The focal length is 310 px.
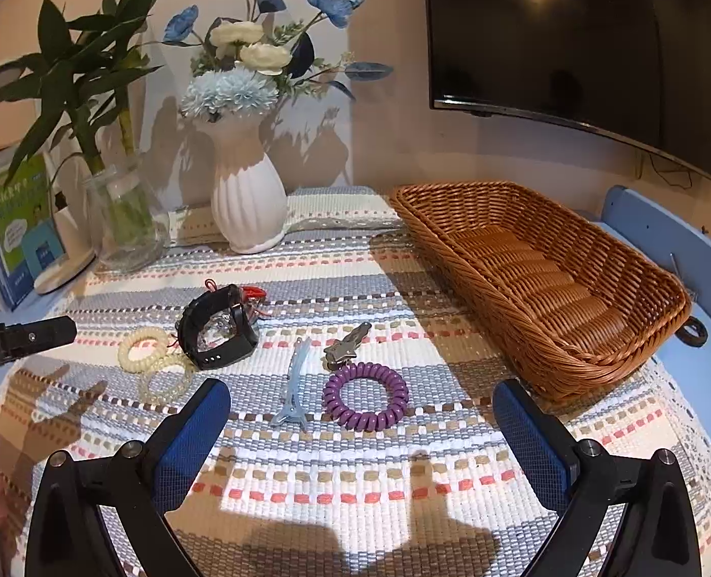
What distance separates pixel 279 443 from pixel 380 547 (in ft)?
0.282

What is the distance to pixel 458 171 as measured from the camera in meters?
0.440

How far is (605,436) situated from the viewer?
0.455 ft

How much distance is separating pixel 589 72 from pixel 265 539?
21.73 inches

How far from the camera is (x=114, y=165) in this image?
28.9cm

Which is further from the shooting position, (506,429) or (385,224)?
(385,224)

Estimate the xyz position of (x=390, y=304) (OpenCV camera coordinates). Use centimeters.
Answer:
(3.0, 1.4, 27.4)

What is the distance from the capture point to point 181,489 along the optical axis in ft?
0.213

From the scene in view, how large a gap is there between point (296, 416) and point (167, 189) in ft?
1.461

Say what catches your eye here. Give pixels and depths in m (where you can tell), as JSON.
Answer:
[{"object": "striped woven cloth", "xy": [370, 491], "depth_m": 0.141}, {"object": "clear coil band", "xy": [166, 381]}, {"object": "wicker basket", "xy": [623, 329], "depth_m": 0.195}, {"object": "dark screen", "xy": [598, 45]}, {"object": "pale blue hair clip", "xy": [291, 389], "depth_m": 0.203}, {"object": "cream coil band", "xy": [139, 346]}]

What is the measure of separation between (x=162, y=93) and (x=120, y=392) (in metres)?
0.428

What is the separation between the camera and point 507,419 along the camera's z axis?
0.304 ft

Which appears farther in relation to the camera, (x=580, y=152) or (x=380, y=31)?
(x=580, y=152)

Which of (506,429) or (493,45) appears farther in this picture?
(493,45)

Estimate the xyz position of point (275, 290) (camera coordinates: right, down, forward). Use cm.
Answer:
(-8.0, 0.2, 30.3)

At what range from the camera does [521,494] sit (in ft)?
0.411

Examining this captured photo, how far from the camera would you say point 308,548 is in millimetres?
114

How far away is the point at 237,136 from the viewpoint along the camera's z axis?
0.951ft
